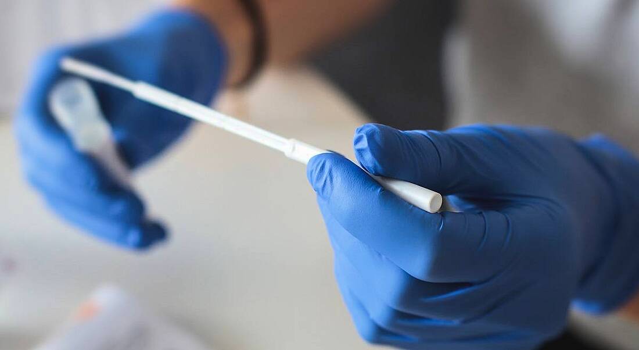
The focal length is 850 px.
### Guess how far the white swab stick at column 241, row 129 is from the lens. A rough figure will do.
The white swab stick at column 241, row 129 appears at a camera distance of 36 centimeters.

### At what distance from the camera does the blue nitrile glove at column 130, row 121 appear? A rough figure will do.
The camera sees the blue nitrile glove at column 130, row 121 at a depth of 50 centimeters.

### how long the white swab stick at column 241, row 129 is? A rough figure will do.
At full length, the white swab stick at column 241, row 129 measures close to 17 centimeters.

